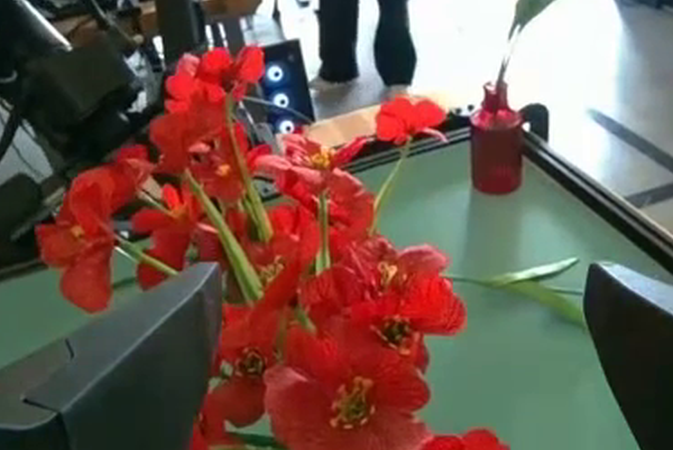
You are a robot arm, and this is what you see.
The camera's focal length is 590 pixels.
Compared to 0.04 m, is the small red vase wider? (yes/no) Yes
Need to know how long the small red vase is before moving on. About 0.12 m
